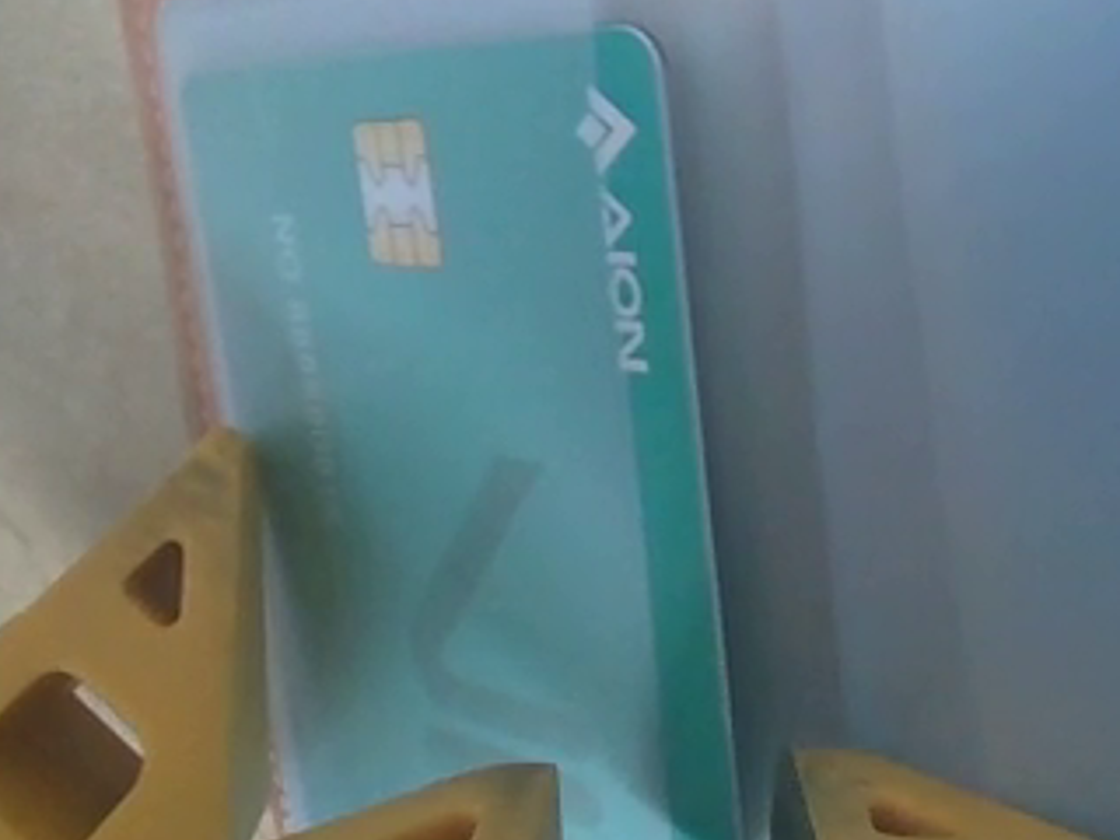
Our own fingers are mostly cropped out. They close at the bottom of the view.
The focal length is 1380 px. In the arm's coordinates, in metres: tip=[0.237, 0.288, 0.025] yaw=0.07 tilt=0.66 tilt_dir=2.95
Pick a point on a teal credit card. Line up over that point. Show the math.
Teal credit card: at (474, 435)
Where the gripper would land: (719, 781)
Gap right in the image ≈ -0.023 m
Gap up in the image ≈ 0.021 m
Image right, in the arm's axes = (cos(yaw), sin(yaw)) = (cos(0.07), sin(0.07)) = (0.998, 0.070)
Image up, in the arm's axes = (-sin(yaw), cos(yaw)) = (-0.070, 0.998)
Move = gap right × image right + gap up × image up = -0.023 × (0.998, 0.070) + 0.021 × (-0.070, 0.998) = (-0.024, 0.019) m
Goal = tip + move = (0.237, 0.288) + (-0.024, 0.019) = (0.213, 0.307) m
Distance to move = √((-0.024)² + 0.019²) = 0.031 m
Lined up before moving (within 0.02 m)? 0.031 ≥ 0.02, so no
